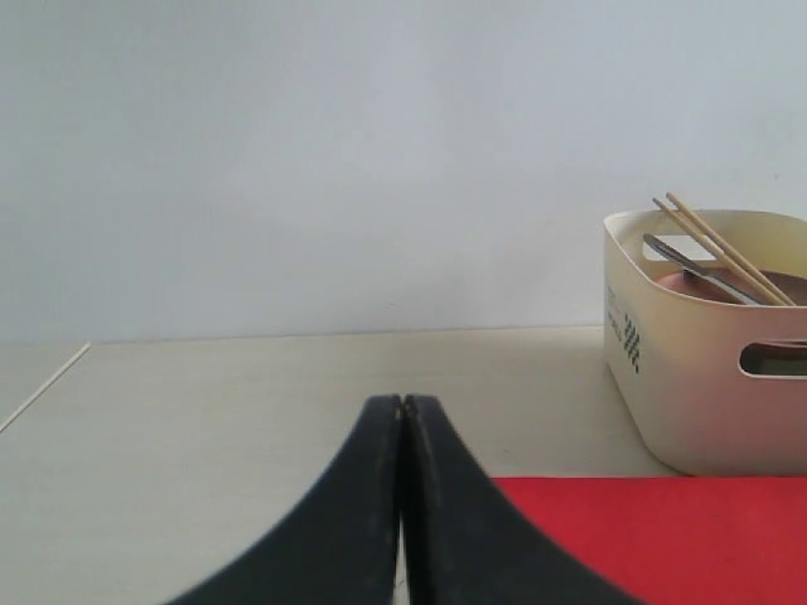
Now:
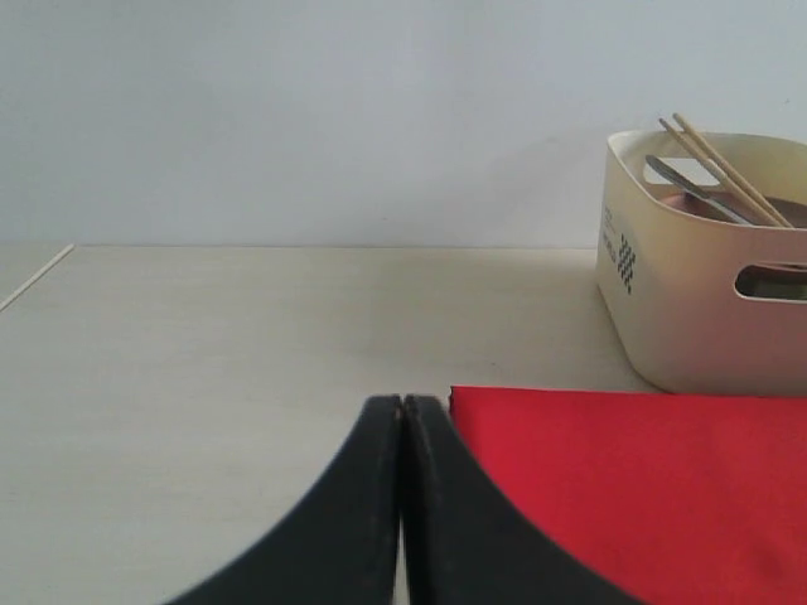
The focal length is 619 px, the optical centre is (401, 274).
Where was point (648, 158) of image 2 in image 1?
[645, 236]
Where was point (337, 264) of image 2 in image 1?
[347, 351]
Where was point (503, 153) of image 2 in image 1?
[504, 237]
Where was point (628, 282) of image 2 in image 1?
[635, 362]
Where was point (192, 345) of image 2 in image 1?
[204, 443]
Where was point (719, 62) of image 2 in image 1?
[705, 144]
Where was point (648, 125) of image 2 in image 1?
[643, 205]
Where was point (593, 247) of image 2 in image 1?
[599, 325]
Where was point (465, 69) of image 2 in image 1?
[463, 162]
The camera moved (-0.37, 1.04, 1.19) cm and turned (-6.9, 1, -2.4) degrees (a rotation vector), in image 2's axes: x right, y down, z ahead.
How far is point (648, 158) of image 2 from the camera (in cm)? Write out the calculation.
Match in image 1: (645, 236)
Lens distortion: small
With the camera's turn undone = (645, 236) rotated by (6.9, -1, 2.4) degrees = (639, 171)
Parallax in y = 171 - 158 = 13 px
Pixels from centre = 171 - 274 = -103 px
Depth = (focal length × move down - pixels from centre × move ahead) / parallax = (619 × 1.04 - (-103) × 1.19) / 13 = (643.76 - (-122.57)) / 13 = 766.33 / 13 = 58.9 cm
